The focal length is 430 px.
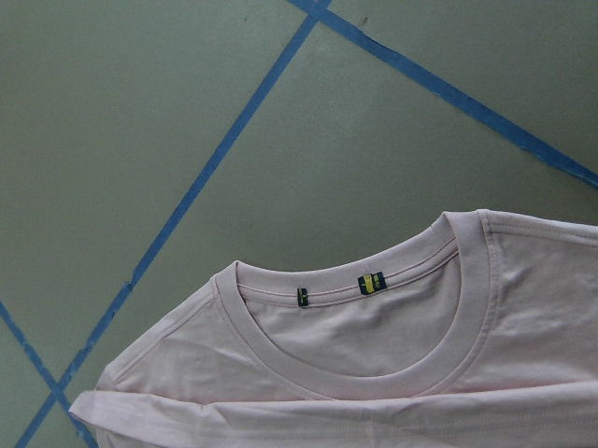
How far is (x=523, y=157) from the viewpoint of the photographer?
0.256 m

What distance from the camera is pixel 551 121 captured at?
252mm

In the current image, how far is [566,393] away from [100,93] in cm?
42.9

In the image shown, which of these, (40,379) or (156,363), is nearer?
(156,363)

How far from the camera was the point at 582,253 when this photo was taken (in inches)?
9.46

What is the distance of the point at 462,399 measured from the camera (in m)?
0.257

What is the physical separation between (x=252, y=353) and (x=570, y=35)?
0.288m

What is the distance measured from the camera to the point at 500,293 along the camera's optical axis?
25.5 centimetres

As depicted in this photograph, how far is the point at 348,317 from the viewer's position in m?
0.289

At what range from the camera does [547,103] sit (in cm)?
25.3

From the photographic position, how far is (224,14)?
35.4cm

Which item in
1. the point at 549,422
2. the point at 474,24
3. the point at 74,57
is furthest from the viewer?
the point at 74,57

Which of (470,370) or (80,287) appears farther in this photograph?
(80,287)

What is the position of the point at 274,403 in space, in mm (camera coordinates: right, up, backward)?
(-18, -127, -304)

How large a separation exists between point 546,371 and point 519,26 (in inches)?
8.06

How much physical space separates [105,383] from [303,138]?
0.264 m

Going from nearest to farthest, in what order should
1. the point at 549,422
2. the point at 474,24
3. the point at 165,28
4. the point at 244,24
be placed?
the point at 549,422 → the point at 474,24 → the point at 244,24 → the point at 165,28

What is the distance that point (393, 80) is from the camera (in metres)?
0.292

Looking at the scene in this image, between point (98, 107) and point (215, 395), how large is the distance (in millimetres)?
278

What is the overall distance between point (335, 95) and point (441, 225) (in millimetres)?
118

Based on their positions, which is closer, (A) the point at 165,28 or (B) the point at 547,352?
(B) the point at 547,352

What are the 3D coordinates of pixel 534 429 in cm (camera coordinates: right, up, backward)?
(13.1, -11.6, -24.1)

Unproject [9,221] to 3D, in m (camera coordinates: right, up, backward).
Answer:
(-0.294, 0.001, -0.437)
